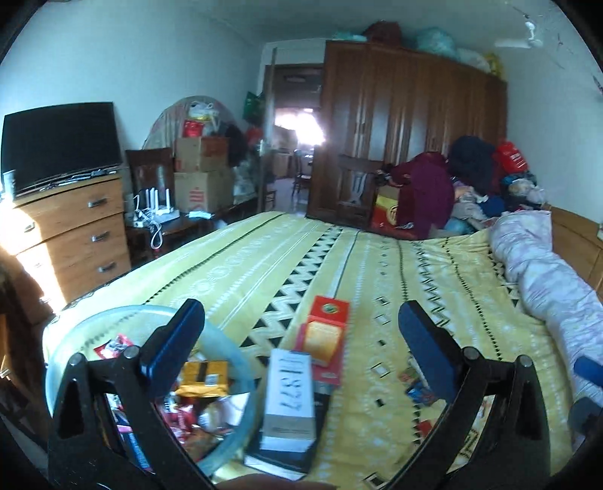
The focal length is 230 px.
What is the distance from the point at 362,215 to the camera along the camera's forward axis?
6.644 ft

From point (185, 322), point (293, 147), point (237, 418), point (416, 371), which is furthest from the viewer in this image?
point (293, 147)

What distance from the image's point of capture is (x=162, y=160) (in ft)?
4.889

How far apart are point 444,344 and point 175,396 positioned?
0.318 meters

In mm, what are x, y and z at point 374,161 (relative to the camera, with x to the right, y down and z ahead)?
(689, -719, 1919)

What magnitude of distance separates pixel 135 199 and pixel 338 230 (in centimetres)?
134.3

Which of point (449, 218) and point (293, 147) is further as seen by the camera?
point (293, 147)

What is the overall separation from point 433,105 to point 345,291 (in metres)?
1.978

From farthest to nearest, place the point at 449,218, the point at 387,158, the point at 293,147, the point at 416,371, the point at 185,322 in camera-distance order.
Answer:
the point at 293,147, the point at 387,158, the point at 449,218, the point at 416,371, the point at 185,322

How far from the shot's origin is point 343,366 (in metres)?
0.471

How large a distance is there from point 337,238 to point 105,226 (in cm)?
124.1

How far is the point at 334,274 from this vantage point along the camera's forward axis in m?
0.861

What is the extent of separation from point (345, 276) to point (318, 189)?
4.862 ft

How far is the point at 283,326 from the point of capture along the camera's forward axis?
571 mm

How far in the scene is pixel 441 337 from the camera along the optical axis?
7.7 centimetres

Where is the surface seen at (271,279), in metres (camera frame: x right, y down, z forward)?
(-0.087, 0.123, 0.762)

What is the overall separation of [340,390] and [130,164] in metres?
1.694

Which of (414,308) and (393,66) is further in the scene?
(393,66)

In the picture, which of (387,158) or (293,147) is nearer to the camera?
(387,158)

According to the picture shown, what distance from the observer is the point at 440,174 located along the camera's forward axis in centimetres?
146.6

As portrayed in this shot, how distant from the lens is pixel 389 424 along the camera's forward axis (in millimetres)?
326

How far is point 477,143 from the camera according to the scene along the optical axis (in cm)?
138.5

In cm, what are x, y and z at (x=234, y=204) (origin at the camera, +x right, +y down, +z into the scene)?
(-55.7, -33.1, 197.1)
